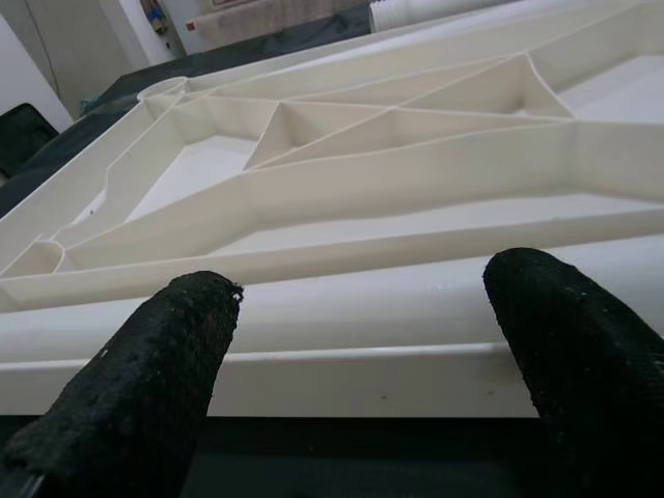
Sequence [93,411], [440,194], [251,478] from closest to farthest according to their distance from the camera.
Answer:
1. [93,411]
2. [251,478]
3. [440,194]

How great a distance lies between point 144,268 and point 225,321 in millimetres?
76

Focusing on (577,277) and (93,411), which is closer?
(93,411)

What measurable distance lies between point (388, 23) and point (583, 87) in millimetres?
219

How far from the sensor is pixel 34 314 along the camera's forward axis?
5.92 inches

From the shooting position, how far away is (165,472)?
2.57 inches

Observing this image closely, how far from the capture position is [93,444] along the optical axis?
53 millimetres

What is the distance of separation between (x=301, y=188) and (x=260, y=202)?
20 mm

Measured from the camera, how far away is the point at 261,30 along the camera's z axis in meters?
1.022

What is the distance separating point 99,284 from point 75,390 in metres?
0.114

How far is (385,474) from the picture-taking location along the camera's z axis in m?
0.132

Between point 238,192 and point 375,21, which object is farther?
point 375,21

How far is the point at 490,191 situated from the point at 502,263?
0.086 metres

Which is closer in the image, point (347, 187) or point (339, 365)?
point (339, 365)

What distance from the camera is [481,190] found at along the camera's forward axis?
0.172 meters

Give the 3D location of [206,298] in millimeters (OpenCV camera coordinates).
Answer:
(-27, 10, 87)

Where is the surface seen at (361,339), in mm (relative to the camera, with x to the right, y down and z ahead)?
(6, 24, 112)

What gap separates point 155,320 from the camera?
73mm

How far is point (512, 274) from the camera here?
0.089 m

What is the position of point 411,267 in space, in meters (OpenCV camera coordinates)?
(0.021, 0.005, 0.120)

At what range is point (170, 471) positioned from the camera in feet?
0.219

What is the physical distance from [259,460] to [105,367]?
0.096m

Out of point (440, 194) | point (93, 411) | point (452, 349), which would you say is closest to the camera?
point (93, 411)
